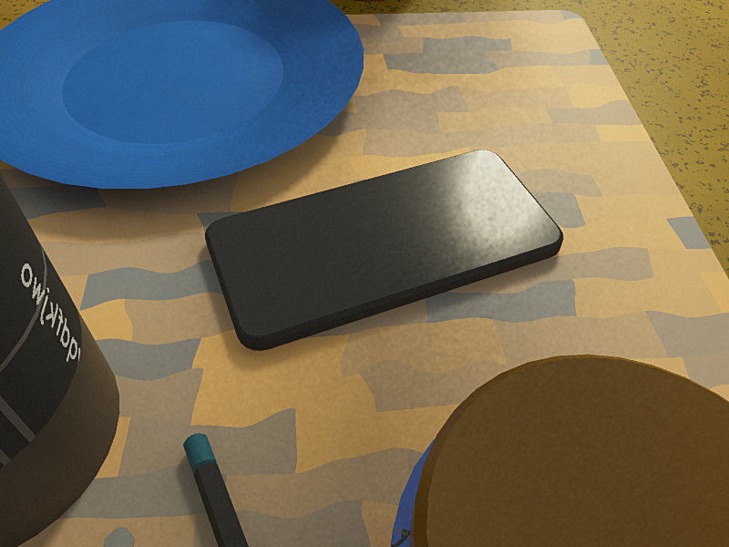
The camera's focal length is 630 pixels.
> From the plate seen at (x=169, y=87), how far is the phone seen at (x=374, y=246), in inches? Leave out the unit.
6.3
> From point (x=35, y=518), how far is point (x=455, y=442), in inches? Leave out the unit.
5.6
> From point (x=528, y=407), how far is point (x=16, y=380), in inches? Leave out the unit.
4.9
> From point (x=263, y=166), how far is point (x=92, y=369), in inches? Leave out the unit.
5.5
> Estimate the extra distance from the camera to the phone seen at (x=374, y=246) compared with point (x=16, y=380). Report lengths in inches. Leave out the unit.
4.0
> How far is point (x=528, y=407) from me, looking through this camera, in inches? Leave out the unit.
4.6
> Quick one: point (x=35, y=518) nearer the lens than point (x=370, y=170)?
yes
